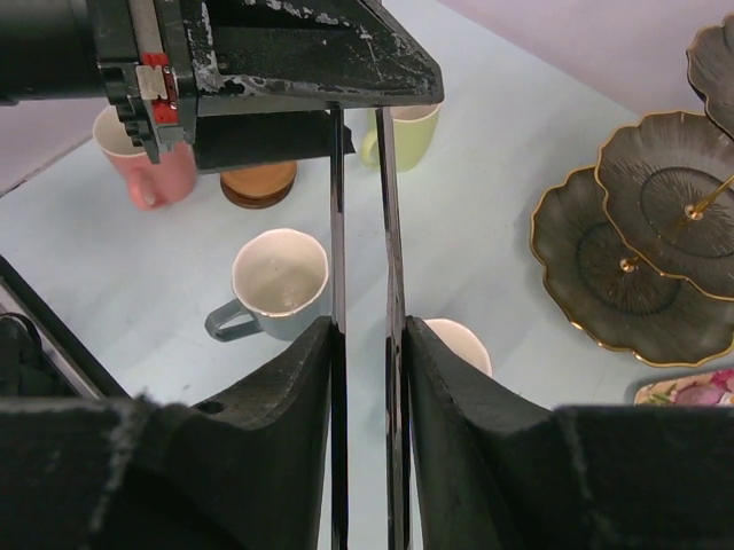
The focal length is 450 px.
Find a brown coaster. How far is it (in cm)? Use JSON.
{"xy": [260, 186], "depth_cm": 51.9}
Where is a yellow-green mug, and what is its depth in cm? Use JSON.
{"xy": [419, 131], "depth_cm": 48.9}
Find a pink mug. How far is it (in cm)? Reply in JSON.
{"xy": [156, 186], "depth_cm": 49.3}
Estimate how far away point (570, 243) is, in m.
0.520
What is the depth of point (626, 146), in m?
0.424
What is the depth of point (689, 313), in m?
0.484
